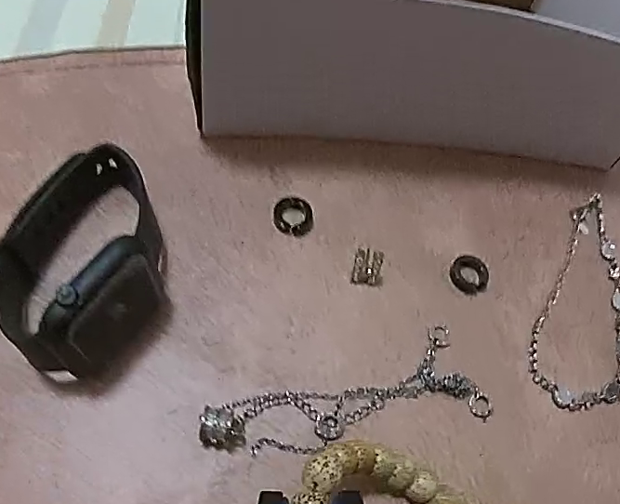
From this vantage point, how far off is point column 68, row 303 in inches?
6.2 inches
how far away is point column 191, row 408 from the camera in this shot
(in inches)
6.7 inches
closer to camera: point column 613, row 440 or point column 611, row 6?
Point column 613, row 440
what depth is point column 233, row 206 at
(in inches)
8.3 inches
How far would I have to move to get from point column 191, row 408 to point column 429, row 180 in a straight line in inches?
5.1 inches
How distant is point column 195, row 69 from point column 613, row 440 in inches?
8.2 inches
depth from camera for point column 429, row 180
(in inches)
9.1 inches
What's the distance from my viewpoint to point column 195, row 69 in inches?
7.9 inches
